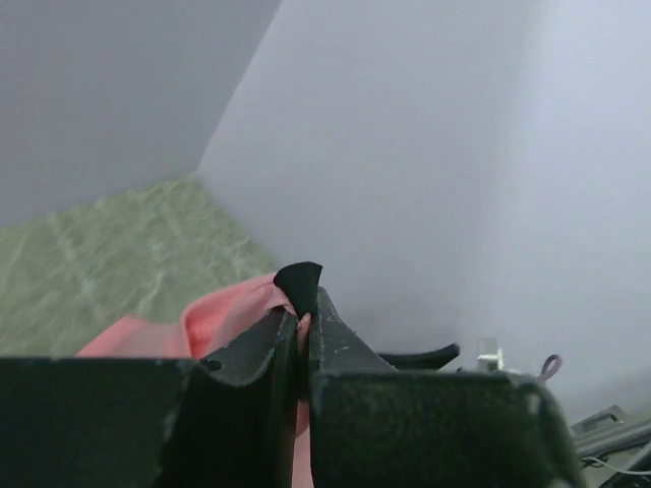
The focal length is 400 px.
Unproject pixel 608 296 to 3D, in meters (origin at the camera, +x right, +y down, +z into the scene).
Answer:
(0.469, 0.082, 0.648)

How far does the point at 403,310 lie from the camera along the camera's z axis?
2.782 ft

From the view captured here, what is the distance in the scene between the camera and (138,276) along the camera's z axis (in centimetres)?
71.5

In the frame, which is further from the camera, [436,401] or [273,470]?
[273,470]

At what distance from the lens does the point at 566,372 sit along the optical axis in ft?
2.424

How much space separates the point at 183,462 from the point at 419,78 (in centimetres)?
73.0

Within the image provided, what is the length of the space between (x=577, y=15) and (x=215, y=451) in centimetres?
70.1

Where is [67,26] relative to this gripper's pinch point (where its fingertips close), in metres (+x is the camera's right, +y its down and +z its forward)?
(-0.304, -0.284, 0.327)

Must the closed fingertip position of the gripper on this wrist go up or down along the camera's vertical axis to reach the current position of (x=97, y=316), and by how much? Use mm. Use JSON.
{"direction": "down", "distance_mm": 93}

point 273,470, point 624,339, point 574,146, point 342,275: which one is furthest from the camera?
point 342,275

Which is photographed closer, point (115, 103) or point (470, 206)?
point (115, 103)

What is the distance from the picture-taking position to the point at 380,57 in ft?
2.270

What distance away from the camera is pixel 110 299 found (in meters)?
0.655

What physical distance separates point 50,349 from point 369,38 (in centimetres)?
70.4

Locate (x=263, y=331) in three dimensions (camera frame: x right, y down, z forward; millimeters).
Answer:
(-15, 21, 97)

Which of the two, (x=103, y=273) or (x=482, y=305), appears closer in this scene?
(x=103, y=273)

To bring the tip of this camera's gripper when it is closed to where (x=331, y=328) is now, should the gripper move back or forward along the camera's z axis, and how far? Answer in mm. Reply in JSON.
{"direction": "back", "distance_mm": 50}

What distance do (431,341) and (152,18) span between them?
29.96 inches

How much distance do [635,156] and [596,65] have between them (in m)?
0.140

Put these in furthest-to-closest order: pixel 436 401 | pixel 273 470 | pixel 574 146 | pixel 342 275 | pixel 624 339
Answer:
1. pixel 342 275
2. pixel 624 339
3. pixel 574 146
4. pixel 273 470
5. pixel 436 401

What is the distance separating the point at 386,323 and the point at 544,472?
873mm

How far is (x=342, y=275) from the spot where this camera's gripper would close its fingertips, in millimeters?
736

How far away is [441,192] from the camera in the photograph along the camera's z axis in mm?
724

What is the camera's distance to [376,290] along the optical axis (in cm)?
85.9

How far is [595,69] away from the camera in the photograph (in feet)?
1.805

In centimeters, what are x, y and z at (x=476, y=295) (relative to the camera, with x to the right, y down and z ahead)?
(29.3, 9.4, 76.3)

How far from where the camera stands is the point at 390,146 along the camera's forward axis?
2.428ft
